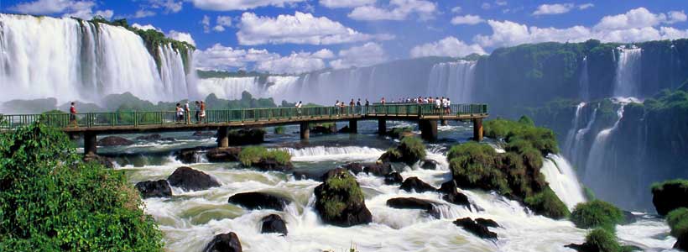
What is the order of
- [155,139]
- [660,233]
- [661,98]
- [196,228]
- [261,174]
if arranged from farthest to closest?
[661,98] → [155,139] → [261,174] → [660,233] → [196,228]

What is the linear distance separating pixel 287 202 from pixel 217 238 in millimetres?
4050

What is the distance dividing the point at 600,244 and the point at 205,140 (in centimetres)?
2481

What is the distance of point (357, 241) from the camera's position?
14.3m

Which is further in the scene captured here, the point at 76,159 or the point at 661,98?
the point at 661,98

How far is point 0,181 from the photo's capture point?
8.01m

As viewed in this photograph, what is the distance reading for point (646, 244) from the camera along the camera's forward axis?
1580 cm

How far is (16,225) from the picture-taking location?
7848 millimetres

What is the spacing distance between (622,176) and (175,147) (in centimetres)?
4775

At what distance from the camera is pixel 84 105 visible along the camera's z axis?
5131cm

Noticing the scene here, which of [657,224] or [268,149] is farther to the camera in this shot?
[268,149]

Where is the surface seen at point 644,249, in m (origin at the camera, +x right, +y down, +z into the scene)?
(8.22, 3.36, 15.29)

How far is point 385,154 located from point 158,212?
11241 mm

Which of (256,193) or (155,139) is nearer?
(256,193)

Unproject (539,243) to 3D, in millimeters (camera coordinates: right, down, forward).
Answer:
(5272, 3163, 15117)

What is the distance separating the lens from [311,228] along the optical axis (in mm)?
15469

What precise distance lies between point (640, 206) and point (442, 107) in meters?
27.8

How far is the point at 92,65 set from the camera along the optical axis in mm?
54281

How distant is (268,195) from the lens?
16.4 meters

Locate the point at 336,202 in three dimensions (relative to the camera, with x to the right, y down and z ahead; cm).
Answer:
(-20, 215, 1587)

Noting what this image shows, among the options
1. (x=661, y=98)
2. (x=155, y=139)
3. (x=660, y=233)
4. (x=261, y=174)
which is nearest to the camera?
(x=660, y=233)

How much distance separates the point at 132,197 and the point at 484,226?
919cm

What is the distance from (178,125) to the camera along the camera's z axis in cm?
2628
